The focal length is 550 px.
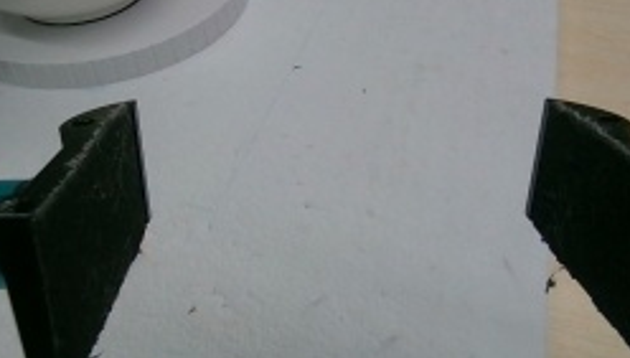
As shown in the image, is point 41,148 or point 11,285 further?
point 41,148

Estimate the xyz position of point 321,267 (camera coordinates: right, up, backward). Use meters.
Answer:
(0.002, -0.031, -0.196)

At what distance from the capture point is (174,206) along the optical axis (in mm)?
216

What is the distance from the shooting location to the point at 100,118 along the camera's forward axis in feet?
0.303

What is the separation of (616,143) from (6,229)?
9.0 cm

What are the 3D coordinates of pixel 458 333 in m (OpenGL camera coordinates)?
(0.045, -0.049, -0.178)

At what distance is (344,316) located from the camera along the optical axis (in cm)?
18.3

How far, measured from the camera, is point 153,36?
27.3 cm

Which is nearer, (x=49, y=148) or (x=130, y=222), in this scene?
(x=130, y=222)

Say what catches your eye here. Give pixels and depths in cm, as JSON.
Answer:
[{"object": "white mat", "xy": [367, 176], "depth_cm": 22.4}]

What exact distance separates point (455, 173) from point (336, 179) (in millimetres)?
48

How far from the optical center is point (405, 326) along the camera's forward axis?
0.180 m

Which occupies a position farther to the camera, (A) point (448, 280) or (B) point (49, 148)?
(B) point (49, 148)

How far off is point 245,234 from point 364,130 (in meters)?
0.073

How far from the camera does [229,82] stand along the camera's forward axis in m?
0.269

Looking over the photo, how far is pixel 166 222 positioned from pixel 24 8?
13.8 cm

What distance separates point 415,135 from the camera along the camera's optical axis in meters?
0.240

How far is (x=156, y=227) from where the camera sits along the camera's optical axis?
0.209 m
